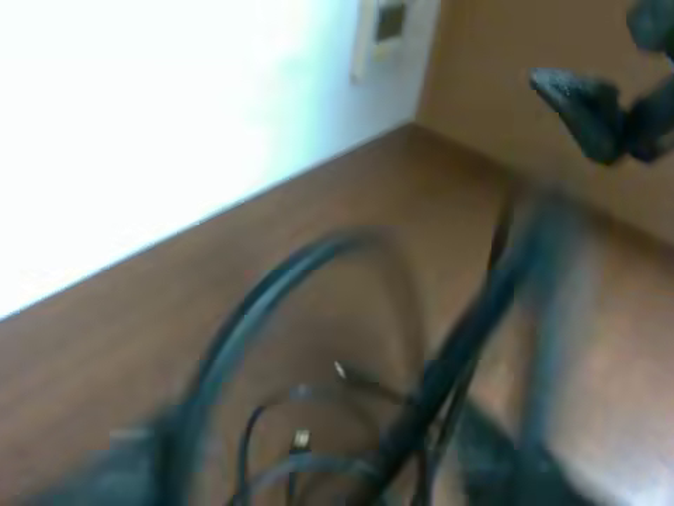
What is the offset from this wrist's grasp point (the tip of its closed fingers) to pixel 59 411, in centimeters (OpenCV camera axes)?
(-25.6, 11.3, 32.3)

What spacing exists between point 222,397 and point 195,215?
277mm

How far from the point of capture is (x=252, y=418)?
1.422 ft

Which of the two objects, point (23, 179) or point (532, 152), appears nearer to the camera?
point (23, 179)

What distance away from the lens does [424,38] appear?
32.58 inches

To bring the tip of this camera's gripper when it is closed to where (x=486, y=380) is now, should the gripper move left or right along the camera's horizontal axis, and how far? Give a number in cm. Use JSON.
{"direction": "right", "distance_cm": 16.5}

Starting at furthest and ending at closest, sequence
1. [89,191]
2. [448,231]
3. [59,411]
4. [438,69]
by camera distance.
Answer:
[438,69] > [448,231] > [89,191] > [59,411]

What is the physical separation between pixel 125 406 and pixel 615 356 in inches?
21.61

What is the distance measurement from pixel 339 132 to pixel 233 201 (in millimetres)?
233

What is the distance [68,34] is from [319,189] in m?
0.41

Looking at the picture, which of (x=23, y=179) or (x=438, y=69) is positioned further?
(x=438, y=69)

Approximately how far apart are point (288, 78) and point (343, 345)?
1.215ft

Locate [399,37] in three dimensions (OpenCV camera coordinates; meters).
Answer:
(0.104, -0.359, 0.757)

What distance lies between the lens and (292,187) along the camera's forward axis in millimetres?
729

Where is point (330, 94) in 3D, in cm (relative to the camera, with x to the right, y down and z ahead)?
(-1.0, -24.9, 71.7)

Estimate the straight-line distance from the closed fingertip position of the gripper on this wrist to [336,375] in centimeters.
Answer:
39.9

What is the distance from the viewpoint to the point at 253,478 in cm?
39.3

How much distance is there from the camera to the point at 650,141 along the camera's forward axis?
315 mm

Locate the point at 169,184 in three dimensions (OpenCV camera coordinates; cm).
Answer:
(-20.9, -8.5, 56.6)

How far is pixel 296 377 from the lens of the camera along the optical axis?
1.559 feet

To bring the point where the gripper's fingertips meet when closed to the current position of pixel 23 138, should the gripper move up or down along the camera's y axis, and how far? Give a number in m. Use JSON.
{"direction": "up", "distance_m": 0.138}

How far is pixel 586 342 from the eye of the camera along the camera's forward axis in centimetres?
55.8

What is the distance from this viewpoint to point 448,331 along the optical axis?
1.791 feet

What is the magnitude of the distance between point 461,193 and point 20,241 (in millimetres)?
628

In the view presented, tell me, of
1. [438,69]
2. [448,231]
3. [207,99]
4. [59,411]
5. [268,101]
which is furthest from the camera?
[438,69]

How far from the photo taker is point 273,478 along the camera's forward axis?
1.296ft

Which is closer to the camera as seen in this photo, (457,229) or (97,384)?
(97,384)
